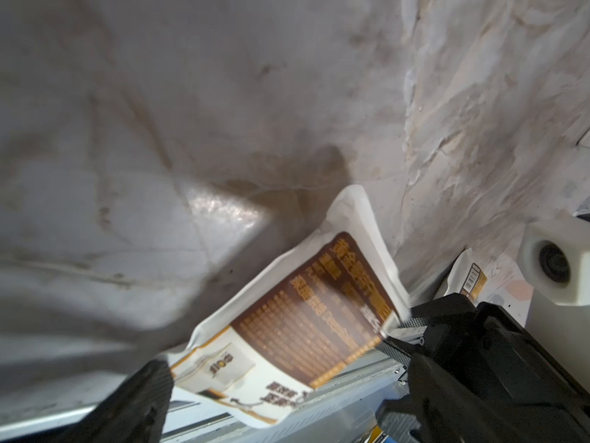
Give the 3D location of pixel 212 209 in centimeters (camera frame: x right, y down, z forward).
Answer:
(-2.6, -0.3, 7.9)

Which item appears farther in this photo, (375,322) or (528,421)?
(528,421)

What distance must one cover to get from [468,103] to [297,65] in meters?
0.10

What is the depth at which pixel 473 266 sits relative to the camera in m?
0.26

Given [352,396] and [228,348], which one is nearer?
[228,348]

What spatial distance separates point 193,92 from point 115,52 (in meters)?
0.01

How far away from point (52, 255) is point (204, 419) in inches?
5.54

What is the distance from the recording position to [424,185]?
14.1 centimetres

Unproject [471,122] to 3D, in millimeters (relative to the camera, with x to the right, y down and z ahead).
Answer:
(91, -47, 132)

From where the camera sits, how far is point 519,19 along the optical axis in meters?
0.11

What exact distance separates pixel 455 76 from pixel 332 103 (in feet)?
0.21

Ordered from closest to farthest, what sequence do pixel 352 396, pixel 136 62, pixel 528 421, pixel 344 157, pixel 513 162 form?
1. pixel 136 62
2. pixel 344 157
3. pixel 528 421
4. pixel 513 162
5. pixel 352 396

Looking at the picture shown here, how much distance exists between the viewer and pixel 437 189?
150 mm

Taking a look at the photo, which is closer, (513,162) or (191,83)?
(191,83)

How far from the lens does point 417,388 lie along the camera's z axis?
3.47 inches

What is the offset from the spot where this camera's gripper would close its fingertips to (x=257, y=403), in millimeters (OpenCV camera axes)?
(-16, 29, 24)

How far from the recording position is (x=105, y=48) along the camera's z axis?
49 millimetres

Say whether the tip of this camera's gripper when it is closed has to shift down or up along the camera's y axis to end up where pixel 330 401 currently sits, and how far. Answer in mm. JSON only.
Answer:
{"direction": "down", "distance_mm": 143}

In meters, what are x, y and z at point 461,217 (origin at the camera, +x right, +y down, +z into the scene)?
(0.129, -0.002, 0.196)

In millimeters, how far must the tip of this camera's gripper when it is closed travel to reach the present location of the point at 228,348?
26

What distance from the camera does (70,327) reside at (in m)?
0.07

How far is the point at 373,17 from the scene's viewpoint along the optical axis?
74mm

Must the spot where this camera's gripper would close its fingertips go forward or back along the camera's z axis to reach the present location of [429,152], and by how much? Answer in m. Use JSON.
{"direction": "forward", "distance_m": 0.032}

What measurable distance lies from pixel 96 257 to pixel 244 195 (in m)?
0.04

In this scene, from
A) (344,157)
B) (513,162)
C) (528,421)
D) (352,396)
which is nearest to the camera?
(344,157)

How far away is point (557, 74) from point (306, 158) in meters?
0.17

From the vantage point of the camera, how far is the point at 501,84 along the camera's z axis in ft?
0.42
